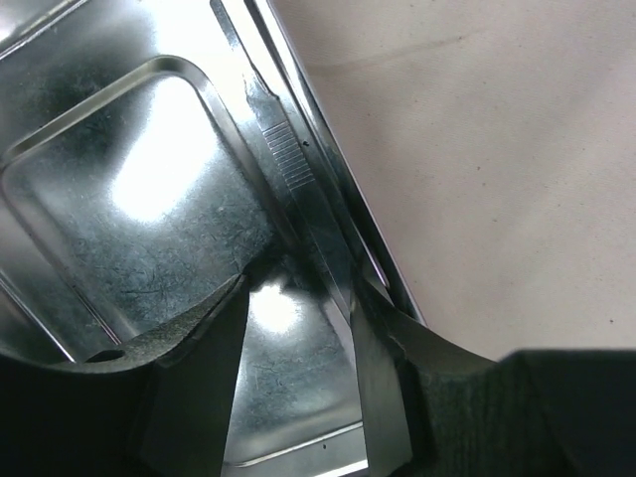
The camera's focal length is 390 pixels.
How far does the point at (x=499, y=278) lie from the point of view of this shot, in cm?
15.0 centimetres.
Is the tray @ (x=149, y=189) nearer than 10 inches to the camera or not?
Yes.
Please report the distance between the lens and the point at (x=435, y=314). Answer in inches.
6.1 inches.
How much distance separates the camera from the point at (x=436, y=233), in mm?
144 millimetres.
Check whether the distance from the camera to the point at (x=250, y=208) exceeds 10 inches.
No.
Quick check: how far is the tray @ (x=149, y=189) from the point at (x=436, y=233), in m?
0.108 metres.
